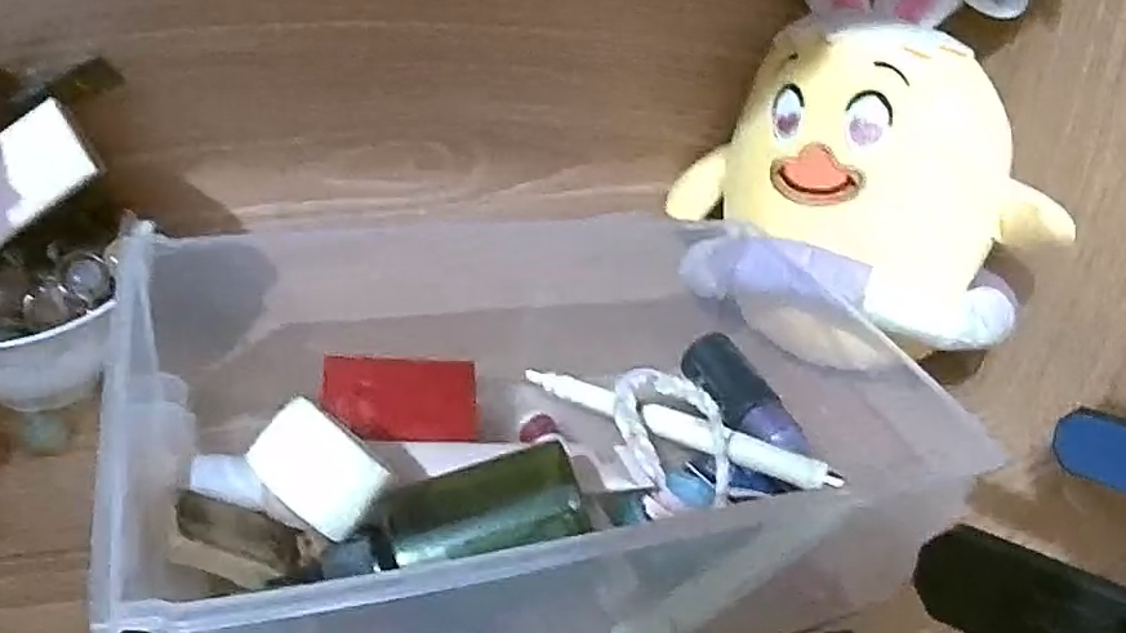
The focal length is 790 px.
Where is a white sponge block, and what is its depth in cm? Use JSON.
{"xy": [306, 457], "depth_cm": 20.8}
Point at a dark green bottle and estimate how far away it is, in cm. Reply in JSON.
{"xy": [521, 498], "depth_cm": 20.8}
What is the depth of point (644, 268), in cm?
32.6
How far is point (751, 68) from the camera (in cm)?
40.1
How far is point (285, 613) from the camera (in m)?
0.145
